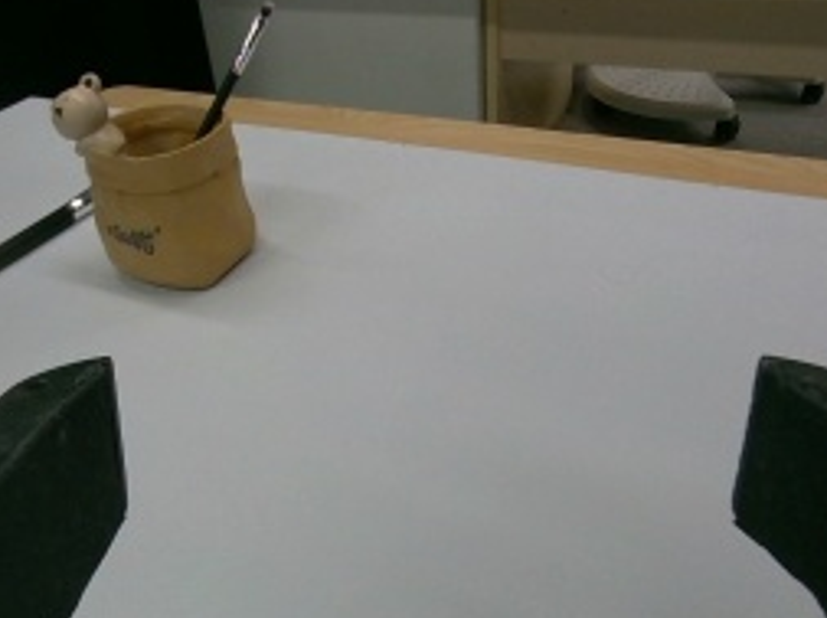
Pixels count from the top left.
Prompt: I'm about to grab the tan sack-shaped holder. How wide is it (millimeters)? Reply in plain English.
Response: Around 77 mm across.

Prompt: Of the tan sack-shaped holder and the black makeup brush near (27, 240), which is a longer way from the camera? Reply in plain English.
Response: The farther one is the black makeup brush.

Prompt: Looking at this photo, what's the depth of the thin brush near (236, 67) (millimeters)? Reply in plain English.
Response: It's 359 mm away.

